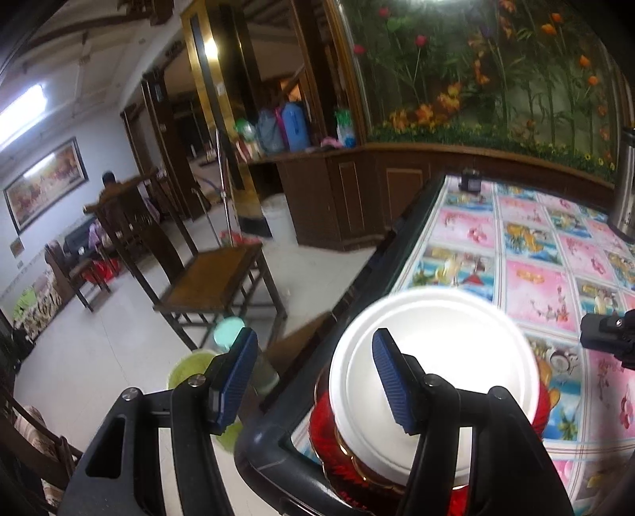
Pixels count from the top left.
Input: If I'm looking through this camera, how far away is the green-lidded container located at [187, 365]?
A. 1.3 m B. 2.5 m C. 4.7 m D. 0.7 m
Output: D
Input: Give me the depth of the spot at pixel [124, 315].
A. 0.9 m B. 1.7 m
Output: B
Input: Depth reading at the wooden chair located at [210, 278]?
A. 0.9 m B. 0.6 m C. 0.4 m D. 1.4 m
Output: A
